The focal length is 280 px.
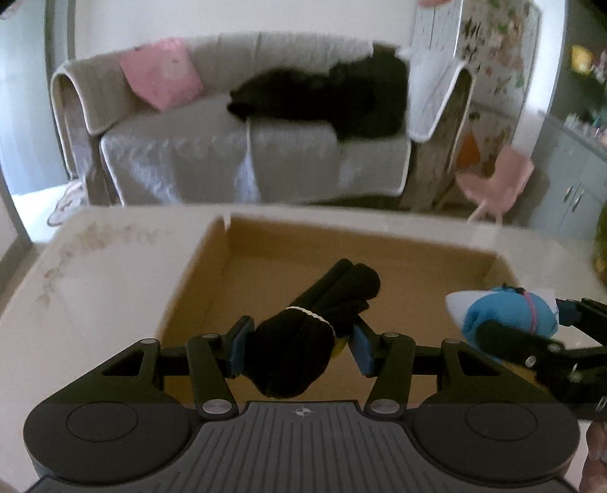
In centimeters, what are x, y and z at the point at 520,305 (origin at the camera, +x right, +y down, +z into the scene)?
(12.5, 2.7, 12.7)

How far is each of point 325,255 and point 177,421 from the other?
278 mm

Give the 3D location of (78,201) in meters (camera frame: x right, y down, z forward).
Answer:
(-1.301, -0.332, 1.235)

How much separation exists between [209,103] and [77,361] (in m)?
1.182

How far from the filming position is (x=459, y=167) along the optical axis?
1.221 metres

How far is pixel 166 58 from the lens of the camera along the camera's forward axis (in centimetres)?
95.7

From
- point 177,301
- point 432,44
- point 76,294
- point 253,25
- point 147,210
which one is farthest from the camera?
point 253,25

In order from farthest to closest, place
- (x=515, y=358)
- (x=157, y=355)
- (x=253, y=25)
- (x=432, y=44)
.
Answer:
1. (x=253, y=25)
2. (x=432, y=44)
3. (x=515, y=358)
4. (x=157, y=355)

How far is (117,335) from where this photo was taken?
0.744 ft

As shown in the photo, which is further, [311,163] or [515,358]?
[311,163]

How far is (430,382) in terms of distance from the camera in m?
0.216

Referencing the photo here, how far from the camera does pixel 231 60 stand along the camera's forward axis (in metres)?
1.128

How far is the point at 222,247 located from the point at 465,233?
0.359 meters

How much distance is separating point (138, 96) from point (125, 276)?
3.775 feet

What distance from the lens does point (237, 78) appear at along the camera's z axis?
3.887 ft

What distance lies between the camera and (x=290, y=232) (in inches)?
12.31

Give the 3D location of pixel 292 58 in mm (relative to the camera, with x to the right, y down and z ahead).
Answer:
(-55, -986, 1145)

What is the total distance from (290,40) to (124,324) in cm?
143.6

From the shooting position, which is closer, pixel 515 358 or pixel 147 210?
pixel 515 358

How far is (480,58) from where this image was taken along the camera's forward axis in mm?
835

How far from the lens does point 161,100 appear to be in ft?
3.235

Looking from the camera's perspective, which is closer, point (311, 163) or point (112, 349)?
point (112, 349)

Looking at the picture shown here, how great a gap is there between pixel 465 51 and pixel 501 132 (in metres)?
0.479
